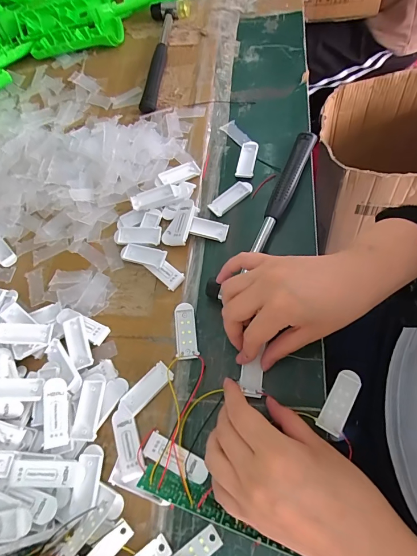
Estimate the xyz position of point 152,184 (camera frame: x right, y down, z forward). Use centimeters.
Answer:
(-6.9, -11.5, 41.7)

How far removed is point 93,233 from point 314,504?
0.34m

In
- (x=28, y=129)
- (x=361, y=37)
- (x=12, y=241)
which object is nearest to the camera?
(x=12, y=241)

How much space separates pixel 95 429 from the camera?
301mm

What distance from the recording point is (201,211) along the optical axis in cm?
40.5

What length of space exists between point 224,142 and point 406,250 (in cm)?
27.6

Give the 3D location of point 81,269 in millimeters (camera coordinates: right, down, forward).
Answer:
(-146, -9, 386)

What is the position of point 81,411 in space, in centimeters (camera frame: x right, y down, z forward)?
(-11.6, 12.2, 30.7)

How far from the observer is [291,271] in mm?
268

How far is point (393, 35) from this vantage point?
2.289 feet

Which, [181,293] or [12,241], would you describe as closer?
[181,293]

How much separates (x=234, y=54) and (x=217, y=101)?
0.11 metres

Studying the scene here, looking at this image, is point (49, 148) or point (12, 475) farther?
point (49, 148)

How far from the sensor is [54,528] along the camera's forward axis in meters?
0.27

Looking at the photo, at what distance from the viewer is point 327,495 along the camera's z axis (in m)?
0.21

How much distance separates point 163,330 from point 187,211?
139 millimetres

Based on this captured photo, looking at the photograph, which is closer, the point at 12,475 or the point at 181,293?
the point at 12,475

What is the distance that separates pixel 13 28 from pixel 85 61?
15.7 centimetres

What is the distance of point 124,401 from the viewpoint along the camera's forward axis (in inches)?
12.27

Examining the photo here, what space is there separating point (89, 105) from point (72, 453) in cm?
48.3

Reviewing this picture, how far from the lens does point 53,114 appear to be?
534mm

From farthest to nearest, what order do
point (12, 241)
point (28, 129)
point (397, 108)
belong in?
point (397, 108)
point (28, 129)
point (12, 241)

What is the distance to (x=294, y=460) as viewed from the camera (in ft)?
0.70
